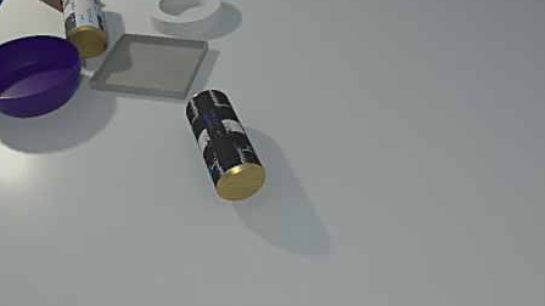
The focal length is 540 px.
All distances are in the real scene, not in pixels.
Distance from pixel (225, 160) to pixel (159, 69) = 24.6 cm
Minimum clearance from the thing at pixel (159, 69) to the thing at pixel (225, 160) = 5.1 cm
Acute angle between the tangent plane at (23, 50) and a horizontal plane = 76 degrees
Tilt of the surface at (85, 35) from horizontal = 88 degrees
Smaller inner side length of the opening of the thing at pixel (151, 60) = 11.1 cm
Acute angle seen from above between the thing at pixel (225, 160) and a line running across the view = 69 degrees
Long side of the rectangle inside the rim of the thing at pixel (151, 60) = 12.4 cm
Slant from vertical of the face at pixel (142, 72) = 90 degrees
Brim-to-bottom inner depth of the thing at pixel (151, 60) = 1.2 cm
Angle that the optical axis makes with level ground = 46 degrees
